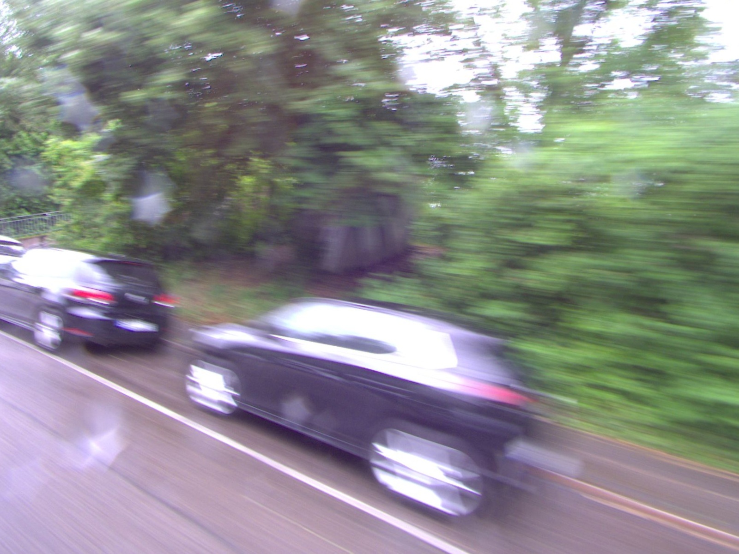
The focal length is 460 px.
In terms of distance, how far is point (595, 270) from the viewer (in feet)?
20.4

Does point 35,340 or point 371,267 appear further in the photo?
point 371,267

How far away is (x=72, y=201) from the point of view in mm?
14392

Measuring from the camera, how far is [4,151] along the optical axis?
18128 millimetres

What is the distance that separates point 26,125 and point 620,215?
22050 millimetres

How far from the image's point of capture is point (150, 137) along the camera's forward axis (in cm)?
771

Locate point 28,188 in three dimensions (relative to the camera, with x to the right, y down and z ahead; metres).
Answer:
(-14.26, -3.56, 18.95)

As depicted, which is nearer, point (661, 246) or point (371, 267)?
point (661, 246)

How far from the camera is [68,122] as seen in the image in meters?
8.29

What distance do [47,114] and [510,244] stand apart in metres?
8.59

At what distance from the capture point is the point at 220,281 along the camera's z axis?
43.5 feet

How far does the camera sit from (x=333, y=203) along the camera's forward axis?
8999mm

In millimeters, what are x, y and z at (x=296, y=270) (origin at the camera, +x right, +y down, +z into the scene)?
(-1934, -162, 12013)

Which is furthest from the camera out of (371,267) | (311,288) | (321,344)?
(371,267)

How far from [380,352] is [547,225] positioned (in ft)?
16.1

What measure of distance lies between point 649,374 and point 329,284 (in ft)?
25.7

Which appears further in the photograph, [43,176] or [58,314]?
[43,176]

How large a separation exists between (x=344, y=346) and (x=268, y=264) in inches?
402

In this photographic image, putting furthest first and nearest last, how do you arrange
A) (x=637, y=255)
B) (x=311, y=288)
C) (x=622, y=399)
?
(x=311, y=288)
(x=622, y=399)
(x=637, y=255)

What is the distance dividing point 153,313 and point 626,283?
22.0 feet

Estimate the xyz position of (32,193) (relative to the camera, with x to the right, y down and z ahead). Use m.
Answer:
(-14.23, -3.40, 19.13)

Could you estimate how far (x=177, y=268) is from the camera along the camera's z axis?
45.0 feet

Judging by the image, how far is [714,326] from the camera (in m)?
5.28
